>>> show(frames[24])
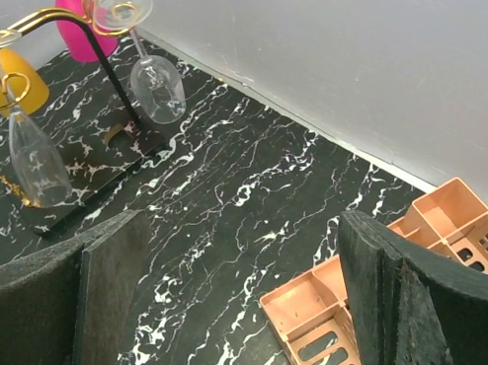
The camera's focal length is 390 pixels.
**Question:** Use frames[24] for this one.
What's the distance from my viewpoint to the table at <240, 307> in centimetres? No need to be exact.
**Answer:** Roughly 56 centimetres

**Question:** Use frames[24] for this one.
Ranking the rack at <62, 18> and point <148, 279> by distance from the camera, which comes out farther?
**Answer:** Point <148, 279>

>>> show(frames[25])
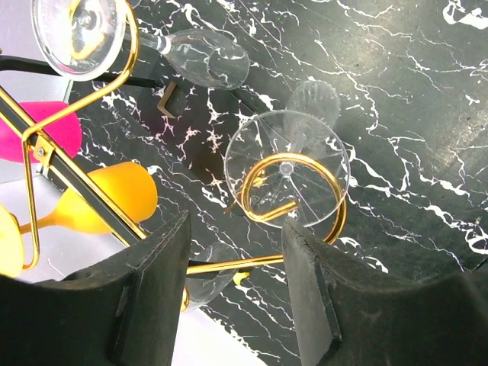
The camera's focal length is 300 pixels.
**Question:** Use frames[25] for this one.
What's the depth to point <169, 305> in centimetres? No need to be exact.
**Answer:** Roughly 11 centimetres

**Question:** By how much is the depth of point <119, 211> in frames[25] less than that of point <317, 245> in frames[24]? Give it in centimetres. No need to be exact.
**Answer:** 39 centimetres

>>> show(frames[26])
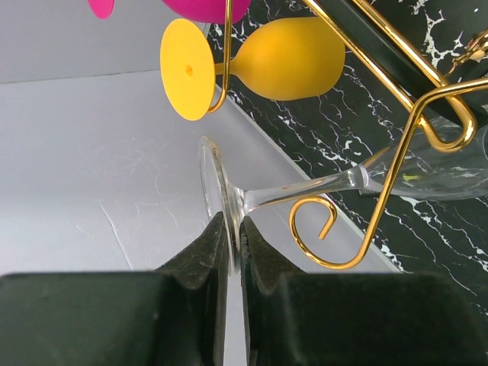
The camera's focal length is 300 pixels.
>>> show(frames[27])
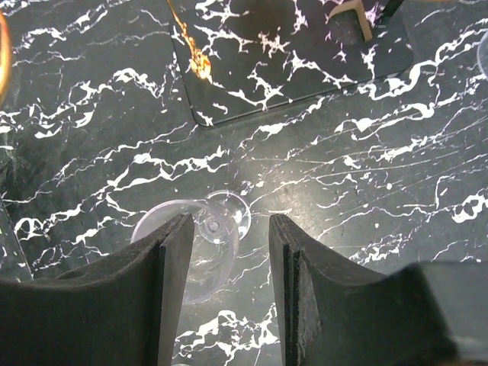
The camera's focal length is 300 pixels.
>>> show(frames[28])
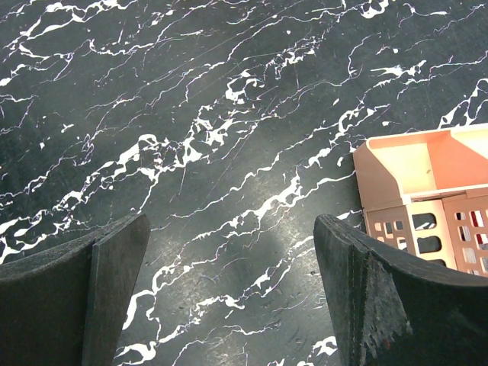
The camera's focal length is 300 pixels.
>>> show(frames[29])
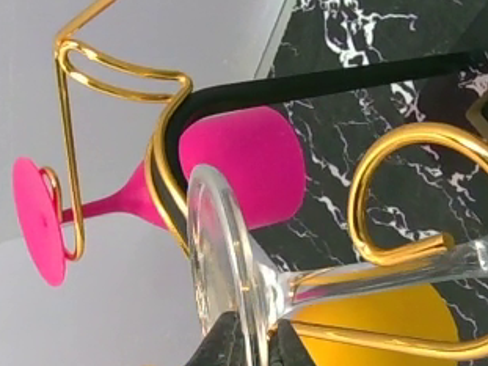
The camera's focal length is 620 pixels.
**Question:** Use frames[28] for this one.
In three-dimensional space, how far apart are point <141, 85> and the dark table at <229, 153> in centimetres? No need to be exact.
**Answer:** Roughly 13 centimetres

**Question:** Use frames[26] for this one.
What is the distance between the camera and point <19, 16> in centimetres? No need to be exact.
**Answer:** Roughly 42 centimetres

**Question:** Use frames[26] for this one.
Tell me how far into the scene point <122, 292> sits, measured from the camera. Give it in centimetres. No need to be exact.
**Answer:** Roughly 3 centimetres

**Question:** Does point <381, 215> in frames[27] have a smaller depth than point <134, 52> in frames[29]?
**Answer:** Yes

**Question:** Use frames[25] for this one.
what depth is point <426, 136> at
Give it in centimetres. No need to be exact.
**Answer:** Roughly 36 centimetres

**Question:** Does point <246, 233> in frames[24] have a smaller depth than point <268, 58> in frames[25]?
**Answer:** No

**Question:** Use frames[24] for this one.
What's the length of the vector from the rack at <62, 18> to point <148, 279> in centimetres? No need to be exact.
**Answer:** Roughly 38 centimetres

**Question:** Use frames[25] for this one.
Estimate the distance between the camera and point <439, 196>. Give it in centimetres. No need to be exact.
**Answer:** Roughly 37 centimetres

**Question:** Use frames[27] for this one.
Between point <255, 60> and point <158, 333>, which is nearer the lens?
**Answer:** Point <158, 333>

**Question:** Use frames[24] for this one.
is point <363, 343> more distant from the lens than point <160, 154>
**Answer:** No

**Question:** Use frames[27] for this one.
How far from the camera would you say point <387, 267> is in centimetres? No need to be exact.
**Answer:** Roughly 35 centimetres

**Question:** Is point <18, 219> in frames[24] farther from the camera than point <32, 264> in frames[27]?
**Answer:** Yes

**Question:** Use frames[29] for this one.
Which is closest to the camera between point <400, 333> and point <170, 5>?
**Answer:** Point <400, 333>

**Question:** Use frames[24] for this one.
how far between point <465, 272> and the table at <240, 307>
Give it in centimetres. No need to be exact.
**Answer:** Roughly 51 centimetres

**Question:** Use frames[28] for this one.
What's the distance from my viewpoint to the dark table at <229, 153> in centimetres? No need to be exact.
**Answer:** Roughly 33 centimetres

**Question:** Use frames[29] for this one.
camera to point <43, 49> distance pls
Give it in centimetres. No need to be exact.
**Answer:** Roughly 51 centimetres

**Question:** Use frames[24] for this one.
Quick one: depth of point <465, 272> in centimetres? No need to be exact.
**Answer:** Roughly 8 centimetres

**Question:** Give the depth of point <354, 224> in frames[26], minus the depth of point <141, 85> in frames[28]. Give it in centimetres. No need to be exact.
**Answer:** 16 centimetres

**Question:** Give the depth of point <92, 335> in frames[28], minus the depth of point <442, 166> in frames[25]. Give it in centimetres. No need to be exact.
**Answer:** -27 centimetres

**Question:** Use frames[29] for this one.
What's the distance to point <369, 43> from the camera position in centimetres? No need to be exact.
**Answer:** Roughly 51 centimetres

